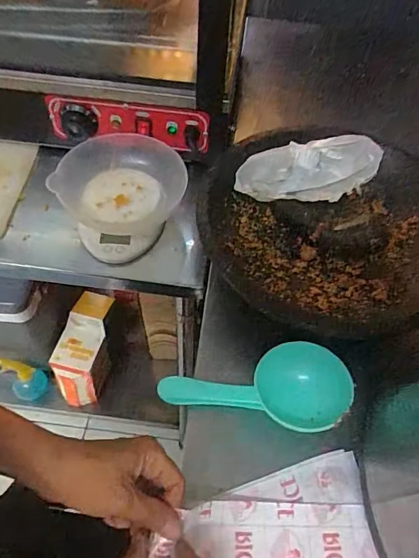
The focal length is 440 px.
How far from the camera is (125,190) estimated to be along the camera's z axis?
2.012ft

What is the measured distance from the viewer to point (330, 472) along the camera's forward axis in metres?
0.45

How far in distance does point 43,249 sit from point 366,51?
2.892 ft

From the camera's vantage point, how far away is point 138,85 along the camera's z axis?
58.1cm

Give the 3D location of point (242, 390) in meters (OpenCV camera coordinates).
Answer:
(0.035, 0.121, 0.476)

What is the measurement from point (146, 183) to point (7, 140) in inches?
9.90

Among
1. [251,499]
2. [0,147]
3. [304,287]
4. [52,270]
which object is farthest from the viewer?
[0,147]

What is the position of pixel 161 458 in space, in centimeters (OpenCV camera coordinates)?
(-4.2, 15.8, 38.7)

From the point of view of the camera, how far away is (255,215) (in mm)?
581

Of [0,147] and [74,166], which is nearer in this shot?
[74,166]

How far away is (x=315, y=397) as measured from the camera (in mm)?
461

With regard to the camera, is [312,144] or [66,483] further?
[312,144]

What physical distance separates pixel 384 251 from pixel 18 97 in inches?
21.29

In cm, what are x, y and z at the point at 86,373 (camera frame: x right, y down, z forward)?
(-31.0, 23.8, 111.5)

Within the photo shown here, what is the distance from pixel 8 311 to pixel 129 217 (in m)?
0.51

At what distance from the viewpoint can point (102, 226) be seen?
595 mm

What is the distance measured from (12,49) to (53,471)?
0.55 meters

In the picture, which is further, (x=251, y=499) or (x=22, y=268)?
(x=22, y=268)

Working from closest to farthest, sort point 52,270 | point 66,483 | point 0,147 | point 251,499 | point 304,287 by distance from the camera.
point 66,483, point 251,499, point 304,287, point 52,270, point 0,147

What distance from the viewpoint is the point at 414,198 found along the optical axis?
1.922 ft

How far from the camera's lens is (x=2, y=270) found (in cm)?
59.4

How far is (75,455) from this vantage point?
1.160ft

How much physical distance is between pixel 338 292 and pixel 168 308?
65.6cm
